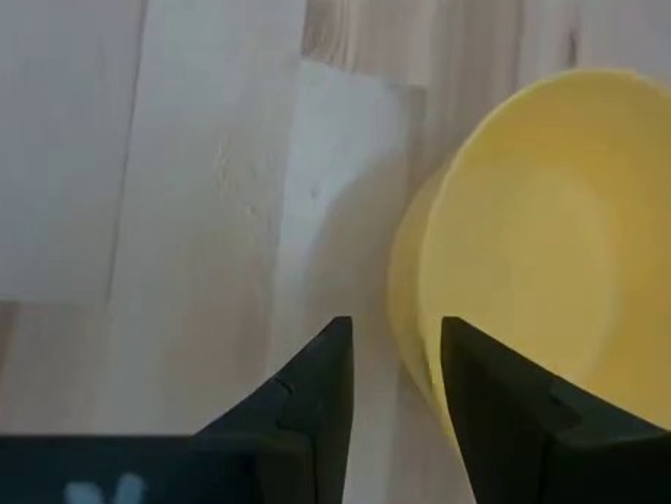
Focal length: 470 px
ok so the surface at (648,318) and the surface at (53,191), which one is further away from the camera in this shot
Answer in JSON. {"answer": "surface at (648,318)"}
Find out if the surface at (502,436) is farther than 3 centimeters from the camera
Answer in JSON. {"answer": true}
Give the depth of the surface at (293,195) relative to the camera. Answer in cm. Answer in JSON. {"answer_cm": 14.4}
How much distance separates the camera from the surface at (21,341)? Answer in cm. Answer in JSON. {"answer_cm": 12.3}
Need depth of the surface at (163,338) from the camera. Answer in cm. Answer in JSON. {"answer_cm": 13.3}
